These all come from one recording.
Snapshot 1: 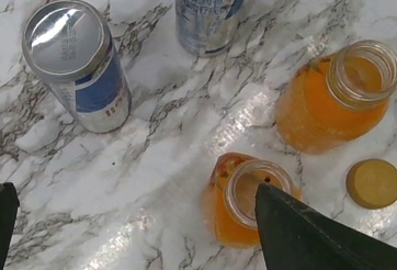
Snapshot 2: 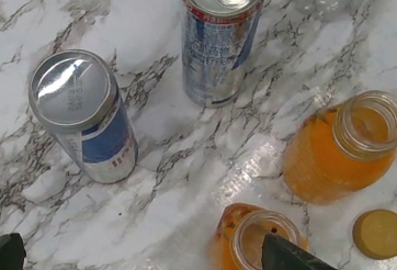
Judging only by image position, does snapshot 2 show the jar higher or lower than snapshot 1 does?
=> lower
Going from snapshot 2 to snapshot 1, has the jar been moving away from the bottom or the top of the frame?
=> the bottom
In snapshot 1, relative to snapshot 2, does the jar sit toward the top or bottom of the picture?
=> top
